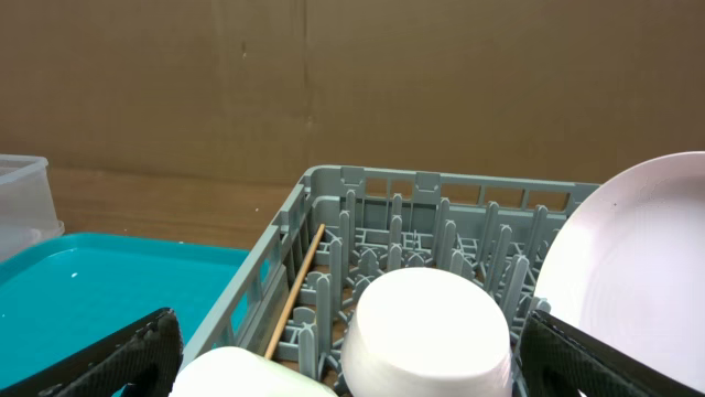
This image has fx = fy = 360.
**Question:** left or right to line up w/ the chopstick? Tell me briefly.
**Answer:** Left!

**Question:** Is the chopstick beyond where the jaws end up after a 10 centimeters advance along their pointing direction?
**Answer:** yes

